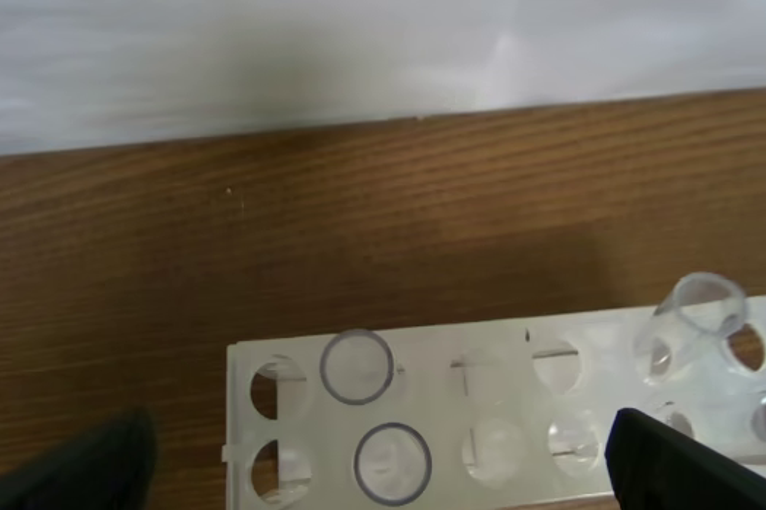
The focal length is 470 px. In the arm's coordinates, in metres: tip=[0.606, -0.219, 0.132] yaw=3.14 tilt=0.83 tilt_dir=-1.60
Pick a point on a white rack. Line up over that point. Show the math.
White rack: at (469, 370)
Spot straight below the gripper: (376, 440)
Gap right in the image: about 0.028 m
Gap up in the image: about 0.021 m
Image right, in the arm's axes = (cos(yaw), sin(yaw)) = (cos(3.14), sin(3.14)) = (-1.000, 0.002)
Image up, in the arm's axes = (-sin(yaw), cos(yaw)) = (-0.002, -1.000)
Move = gap right * image right + gap up * image up = 0.028 * (-1.000, 0.002) + 0.021 * (-0.002, -1.000) = (-0.028, -0.021) m
Target = tip + move = (0.606, -0.219) + (-0.028, -0.021) = (0.578, -0.240) m
Length of the move = sqrt((-0.028)^2 + (-0.021)^2) = 0.035 m
Lined up to begin with (within 0.02 m)? 0.035 >= 0.02, so no
